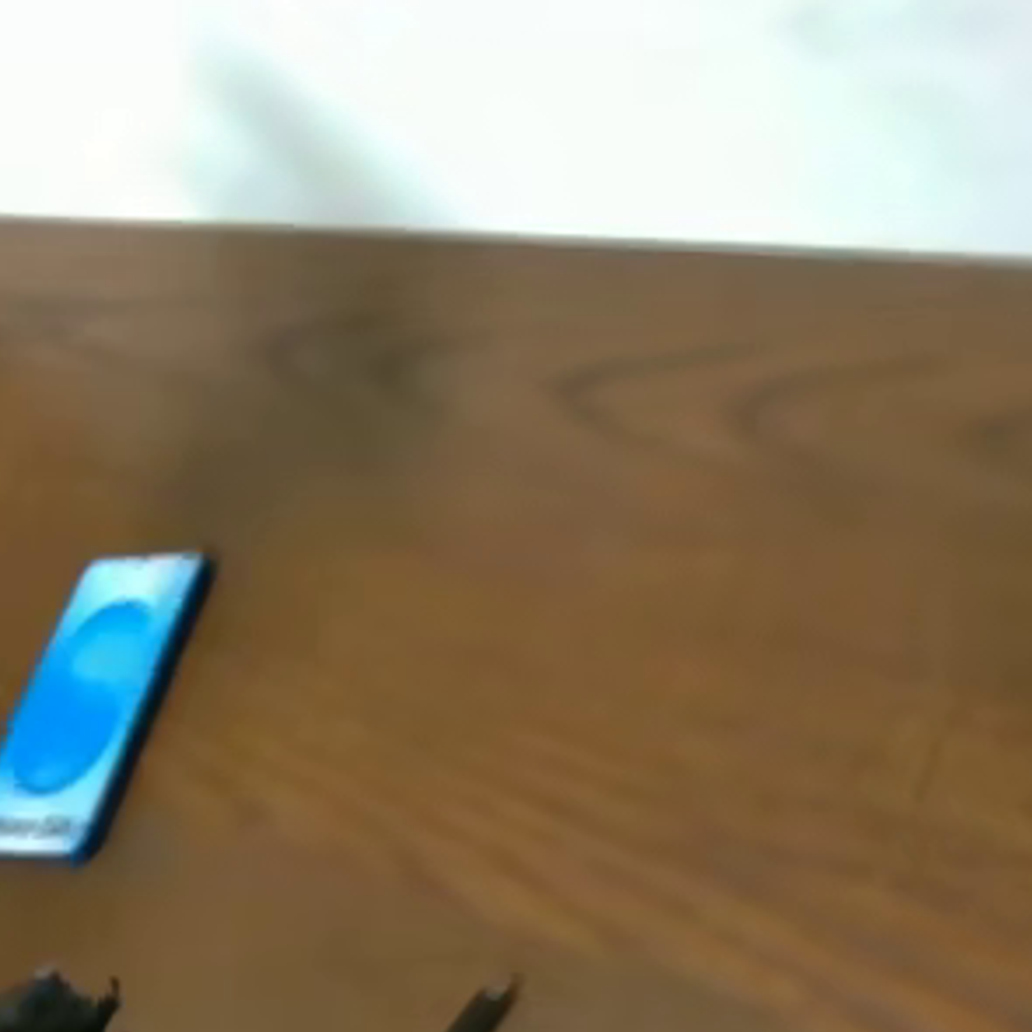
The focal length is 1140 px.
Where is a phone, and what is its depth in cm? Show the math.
Location: (50, 788)
Endpoints: (19, 855), (163, 555)
Span in pixels = sqrt((163 - 19)^2 + (855 - 555)^2) = 333 px
Real span: about 15.3 cm
Distance from the camera = focal length * real span / span in pixels = 1140 * 15.3 / 333 = 52.4 cm
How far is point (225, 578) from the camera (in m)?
0.545
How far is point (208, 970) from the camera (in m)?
0.426
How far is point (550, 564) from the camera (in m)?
0.490
